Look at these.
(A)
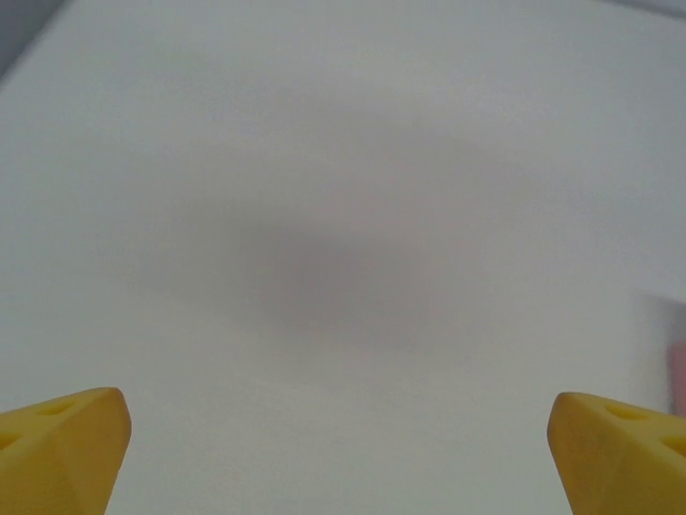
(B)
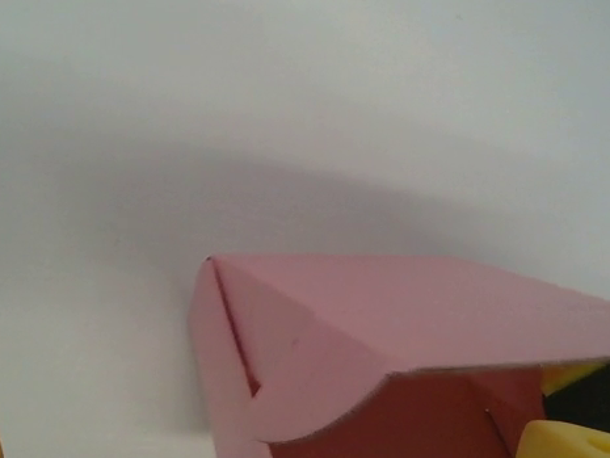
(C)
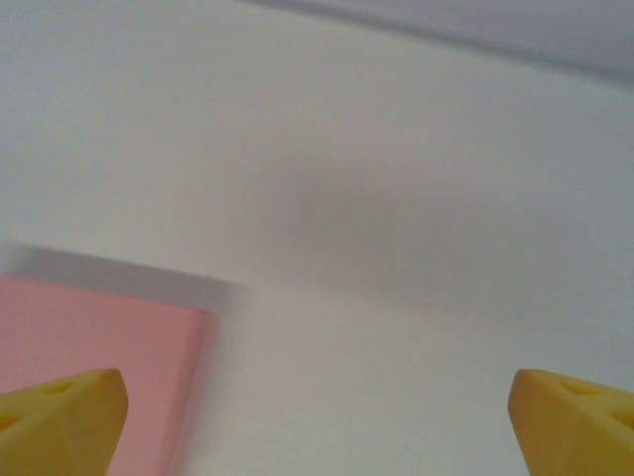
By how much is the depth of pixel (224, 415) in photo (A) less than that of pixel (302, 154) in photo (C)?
11.3 centimeters.
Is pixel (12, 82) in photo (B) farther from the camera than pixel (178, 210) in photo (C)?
Nope.
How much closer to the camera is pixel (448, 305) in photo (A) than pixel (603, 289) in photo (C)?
6.2 centimeters.
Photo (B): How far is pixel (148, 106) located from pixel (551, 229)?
28.5 centimeters.
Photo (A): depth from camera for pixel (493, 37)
35.9 centimeters.
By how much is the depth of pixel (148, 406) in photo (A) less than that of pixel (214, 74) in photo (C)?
13.6 centimeters.
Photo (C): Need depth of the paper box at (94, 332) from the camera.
26.3 centimeters.
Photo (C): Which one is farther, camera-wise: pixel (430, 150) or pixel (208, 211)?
Pixel (430, 150).
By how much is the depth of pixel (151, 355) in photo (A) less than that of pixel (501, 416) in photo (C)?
3.8 centimeters.
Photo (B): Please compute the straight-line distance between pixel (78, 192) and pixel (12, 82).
6.1 centimeters.
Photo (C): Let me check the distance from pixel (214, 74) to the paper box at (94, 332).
24.6 centimeters.
